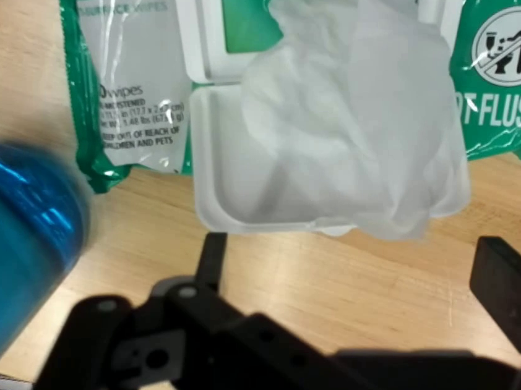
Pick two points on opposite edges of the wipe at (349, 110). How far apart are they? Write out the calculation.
Actual size ≈ 7.8 cm
Opposite edges: (247, 126), (454, 95)
Size in pixels = sqrt((454 - 247)^2 + (126 - 95)^2) = 209 px
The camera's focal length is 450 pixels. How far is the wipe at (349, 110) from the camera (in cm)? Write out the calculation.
Depth = focal length * actual size / size in pixels = 450 * 7.8 / 209 = 16.8 cm
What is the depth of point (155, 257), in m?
0.278
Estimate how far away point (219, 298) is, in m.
0.113
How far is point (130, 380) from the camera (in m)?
0.110
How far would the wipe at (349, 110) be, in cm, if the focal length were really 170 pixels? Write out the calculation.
Depth = focal length * actual size / size in pixels = 170 * 7.8 / 209 = 6.3 cm
